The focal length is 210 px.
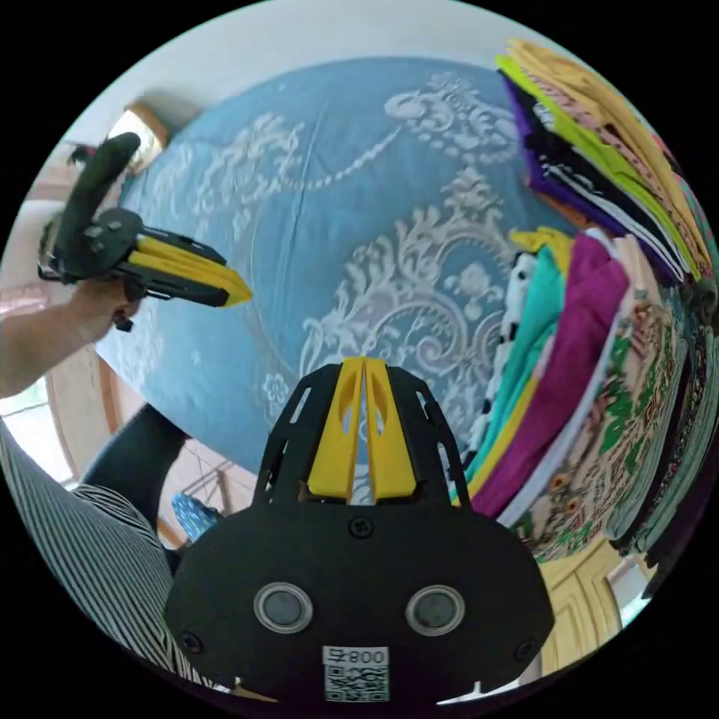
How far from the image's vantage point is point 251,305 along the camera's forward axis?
328 millimetres

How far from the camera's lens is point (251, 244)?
0.32 meters

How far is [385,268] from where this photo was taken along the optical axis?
0.906 feet

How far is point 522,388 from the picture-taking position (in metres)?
0.20

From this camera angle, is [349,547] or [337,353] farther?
[337,353]

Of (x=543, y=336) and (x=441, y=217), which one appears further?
(x=441, y=217)

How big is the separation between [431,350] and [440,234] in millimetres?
168

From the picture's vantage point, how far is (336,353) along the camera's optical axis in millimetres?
305

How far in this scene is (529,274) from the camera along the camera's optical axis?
20.4 centimetres

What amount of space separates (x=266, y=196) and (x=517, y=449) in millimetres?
555

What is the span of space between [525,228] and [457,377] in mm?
259

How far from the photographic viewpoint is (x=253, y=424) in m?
0.35

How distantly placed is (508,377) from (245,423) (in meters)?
0.43

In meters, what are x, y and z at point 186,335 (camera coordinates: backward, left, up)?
(-0.372, 0.392, 0.069)

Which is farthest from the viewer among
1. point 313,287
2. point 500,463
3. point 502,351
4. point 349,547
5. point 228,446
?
point 228,446

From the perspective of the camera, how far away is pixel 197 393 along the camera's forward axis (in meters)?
0.38

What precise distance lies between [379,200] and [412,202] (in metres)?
0.05

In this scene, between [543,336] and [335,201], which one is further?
[335,201]

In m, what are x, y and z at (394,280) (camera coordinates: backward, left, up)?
(-0.276, -0.046, 0.120)

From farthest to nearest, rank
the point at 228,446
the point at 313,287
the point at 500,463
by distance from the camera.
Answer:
the point at 228,446
the point at 313,287
the point at 500,463

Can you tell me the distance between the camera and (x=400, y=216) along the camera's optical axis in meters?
0.26

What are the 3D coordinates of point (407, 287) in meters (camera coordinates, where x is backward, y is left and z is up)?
(-0.273, -0.063, 0.108)

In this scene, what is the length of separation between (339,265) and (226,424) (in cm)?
37.1
